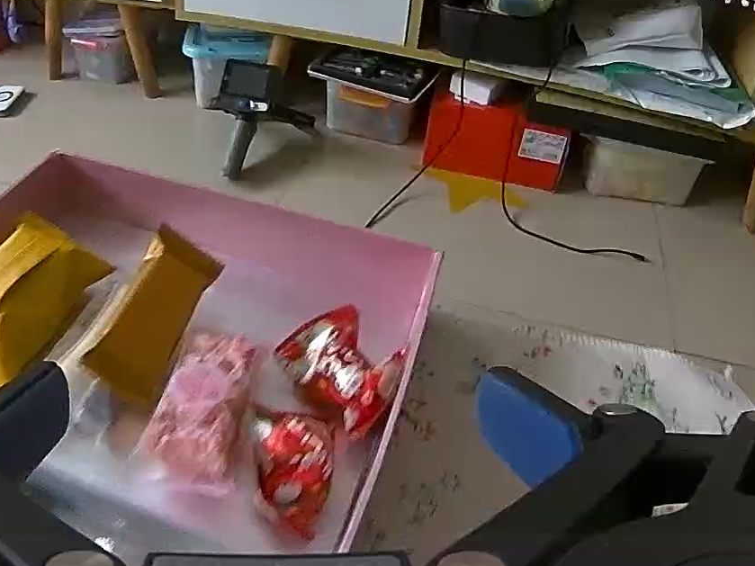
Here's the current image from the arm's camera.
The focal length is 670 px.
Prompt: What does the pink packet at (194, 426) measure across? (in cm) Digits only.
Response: 3.7

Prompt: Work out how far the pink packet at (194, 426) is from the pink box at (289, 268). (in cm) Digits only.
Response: 13.5

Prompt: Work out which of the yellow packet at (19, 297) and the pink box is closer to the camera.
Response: yellow packet

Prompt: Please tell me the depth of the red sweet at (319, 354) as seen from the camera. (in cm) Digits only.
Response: 31.8

